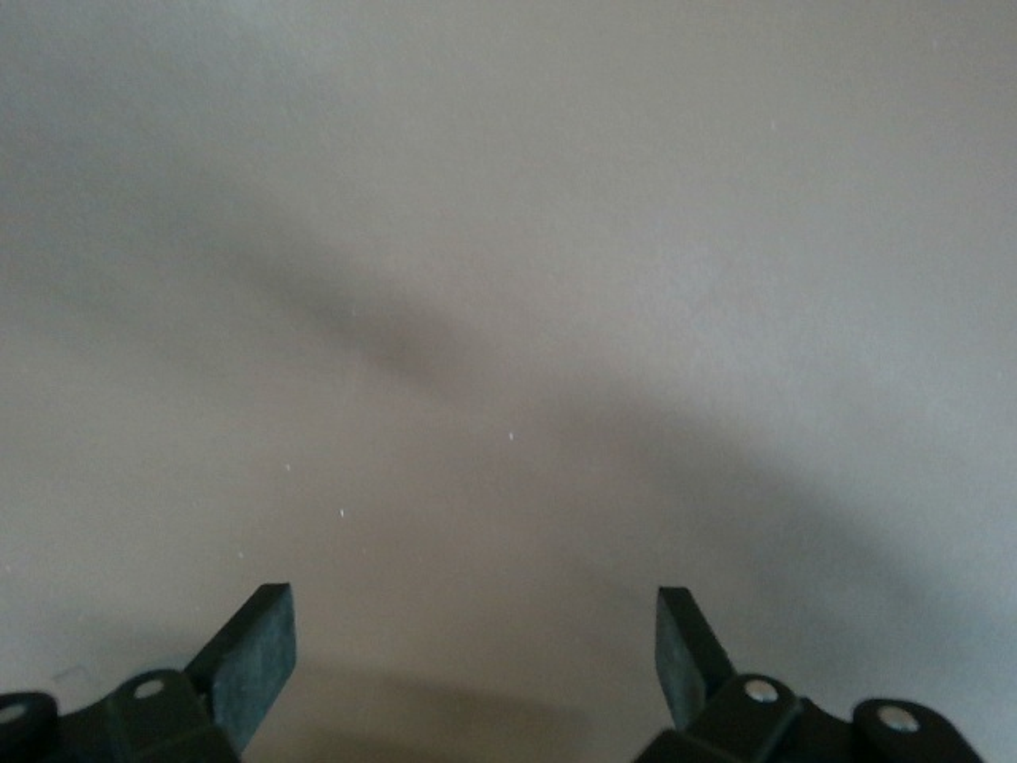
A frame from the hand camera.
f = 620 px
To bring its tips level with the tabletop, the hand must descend 15 cm.
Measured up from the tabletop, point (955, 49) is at 0 cm.
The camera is 29 cm above the tabletop.
